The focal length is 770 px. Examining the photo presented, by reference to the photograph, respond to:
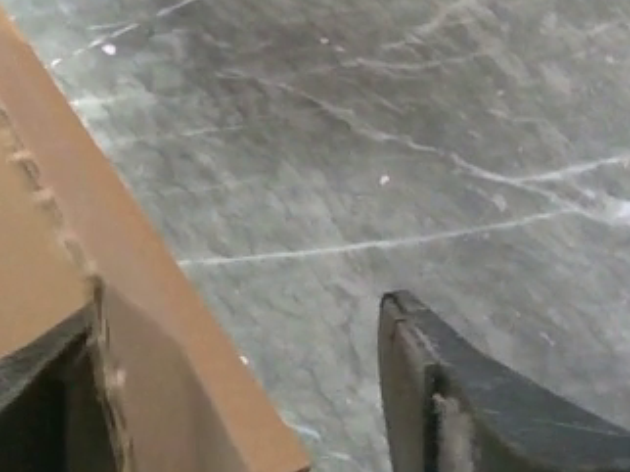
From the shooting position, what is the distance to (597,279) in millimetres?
334

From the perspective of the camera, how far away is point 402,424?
0.104 m

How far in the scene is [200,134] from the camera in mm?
393

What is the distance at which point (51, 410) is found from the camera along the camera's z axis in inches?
3.59

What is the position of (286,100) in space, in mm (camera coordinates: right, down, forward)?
(-15, -70, 396)

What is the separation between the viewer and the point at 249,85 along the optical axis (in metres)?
0.404

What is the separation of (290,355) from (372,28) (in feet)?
0.608

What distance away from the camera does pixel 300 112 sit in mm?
392

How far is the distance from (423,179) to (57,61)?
0.716ft

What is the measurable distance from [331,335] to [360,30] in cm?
17.2

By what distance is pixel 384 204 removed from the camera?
0.363 metres

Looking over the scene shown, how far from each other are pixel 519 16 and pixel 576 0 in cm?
3.1

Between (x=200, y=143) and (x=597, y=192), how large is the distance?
7.59 inches

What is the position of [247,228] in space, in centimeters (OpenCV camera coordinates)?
(-3.2, -0.4, 36.6)

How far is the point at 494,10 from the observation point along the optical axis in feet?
1.339

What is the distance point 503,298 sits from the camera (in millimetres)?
335

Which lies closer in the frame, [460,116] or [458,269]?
[458,269]

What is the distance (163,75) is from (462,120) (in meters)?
0.162

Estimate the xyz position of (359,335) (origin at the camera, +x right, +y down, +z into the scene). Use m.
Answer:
(0.019, 0.043, 0.335)
